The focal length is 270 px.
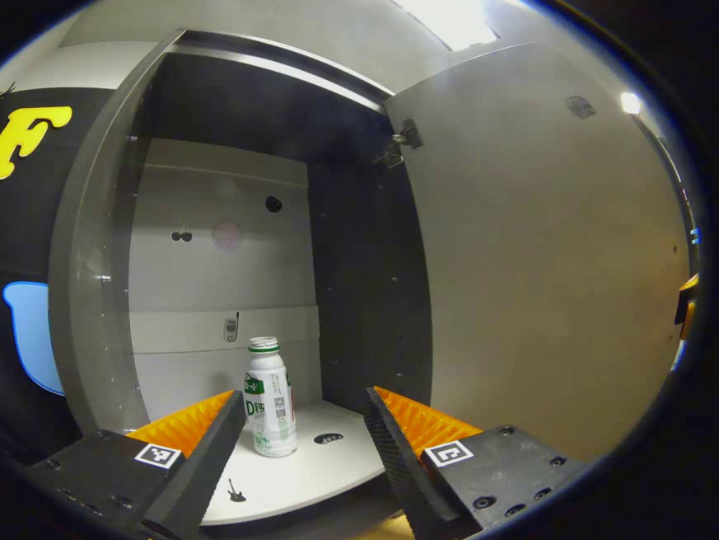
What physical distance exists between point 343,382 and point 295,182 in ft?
1.644

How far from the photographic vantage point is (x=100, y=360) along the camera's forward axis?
0.364 feet

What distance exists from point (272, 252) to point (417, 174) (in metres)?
0.319

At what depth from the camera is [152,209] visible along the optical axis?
1.133 feet

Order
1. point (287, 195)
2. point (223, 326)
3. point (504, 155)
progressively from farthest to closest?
point (287, 195) > point (223, 326) > point (504, 155)

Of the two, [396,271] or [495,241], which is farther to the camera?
[396,271]

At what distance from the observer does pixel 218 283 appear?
41.4 centimetres

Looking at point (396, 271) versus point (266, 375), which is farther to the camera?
point (396, 271)

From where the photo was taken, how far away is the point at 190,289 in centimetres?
37.6

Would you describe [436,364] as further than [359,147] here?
No

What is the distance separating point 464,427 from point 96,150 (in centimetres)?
27.9

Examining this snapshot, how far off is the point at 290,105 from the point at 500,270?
392 mm

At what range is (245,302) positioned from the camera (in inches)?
17.38

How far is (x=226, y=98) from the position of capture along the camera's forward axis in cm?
27.8

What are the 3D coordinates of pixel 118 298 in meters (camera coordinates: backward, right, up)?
(-0.211, -0.279, -0.042)

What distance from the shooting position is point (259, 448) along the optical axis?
10.95 inches

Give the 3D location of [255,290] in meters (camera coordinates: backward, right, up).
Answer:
(-0.460, -0.191, -0.045)

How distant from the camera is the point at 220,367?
0.384m

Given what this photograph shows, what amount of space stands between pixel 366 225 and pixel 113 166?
0.372 metres

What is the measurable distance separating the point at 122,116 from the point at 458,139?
0.374 meters

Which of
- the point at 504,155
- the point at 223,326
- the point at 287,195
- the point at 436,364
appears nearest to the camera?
the point at 504,155

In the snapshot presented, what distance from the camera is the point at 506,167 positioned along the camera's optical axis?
0.843 feet

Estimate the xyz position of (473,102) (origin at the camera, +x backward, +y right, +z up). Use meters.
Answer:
(-0.268, 0.173, 0.251)
